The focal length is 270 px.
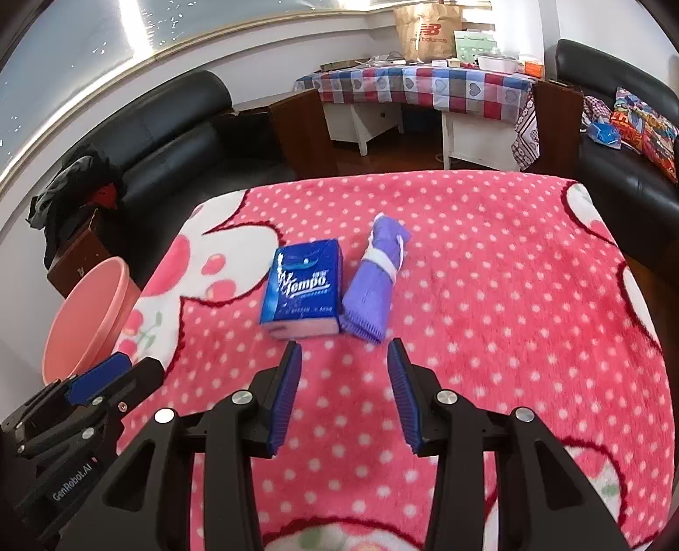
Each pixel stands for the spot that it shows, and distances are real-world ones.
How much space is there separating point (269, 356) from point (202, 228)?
8.12 inches

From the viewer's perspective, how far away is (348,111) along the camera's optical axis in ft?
4.228

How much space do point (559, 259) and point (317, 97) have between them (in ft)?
2.499

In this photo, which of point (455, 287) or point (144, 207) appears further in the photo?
point (144, 207)

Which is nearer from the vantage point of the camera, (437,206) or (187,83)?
(437,206)

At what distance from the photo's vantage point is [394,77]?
0.945 metres

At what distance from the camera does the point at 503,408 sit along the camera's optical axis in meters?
0.123

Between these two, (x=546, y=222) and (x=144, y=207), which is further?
(x=144, y=207)

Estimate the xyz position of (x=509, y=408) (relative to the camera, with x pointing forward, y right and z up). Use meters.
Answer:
(0.121, 0.100, -0.079)

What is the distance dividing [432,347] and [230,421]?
0.133 meters

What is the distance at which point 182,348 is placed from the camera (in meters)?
0.200

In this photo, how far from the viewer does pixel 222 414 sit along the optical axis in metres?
0.067

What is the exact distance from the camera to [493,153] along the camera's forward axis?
94.5cm

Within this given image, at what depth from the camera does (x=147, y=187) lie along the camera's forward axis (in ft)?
2.577

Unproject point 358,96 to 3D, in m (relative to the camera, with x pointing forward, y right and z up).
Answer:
(1.144, 0.091, 0.908)

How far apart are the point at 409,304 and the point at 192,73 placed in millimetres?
1331

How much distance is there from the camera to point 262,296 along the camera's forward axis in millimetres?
221

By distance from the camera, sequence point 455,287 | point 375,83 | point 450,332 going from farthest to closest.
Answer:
point 375,83 → point 455,287 → point 450,332

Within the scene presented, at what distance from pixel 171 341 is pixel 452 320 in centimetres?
23.7

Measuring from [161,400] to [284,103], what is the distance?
0.726 meters

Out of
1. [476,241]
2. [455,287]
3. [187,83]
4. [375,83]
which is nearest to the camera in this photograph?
[455,287]

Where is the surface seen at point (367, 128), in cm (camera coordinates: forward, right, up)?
(140.3, 16.0, 85.9)

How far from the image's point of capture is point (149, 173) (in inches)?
30.98
